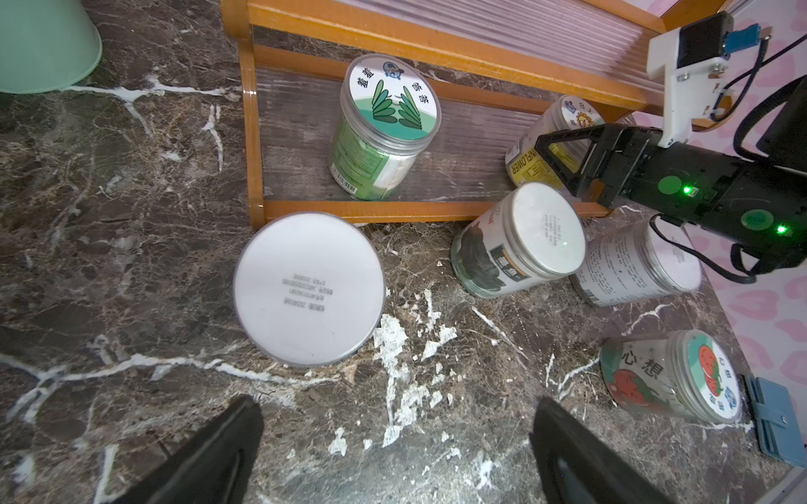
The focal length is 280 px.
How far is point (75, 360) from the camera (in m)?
0.19
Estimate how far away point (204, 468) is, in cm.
6.5
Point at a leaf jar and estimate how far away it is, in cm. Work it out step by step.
Pixel: (391, 106)
Endpoints: (340, 121), (433, 138)
Size in the image = √((433 − 340)² + (138 − 121)²) = 95 px
True size ≈ 7.4 cm
Depth = focal length × true size / size in the image = 280 × 7.4 / 95 = 21.8 cm
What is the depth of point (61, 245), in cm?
20.3
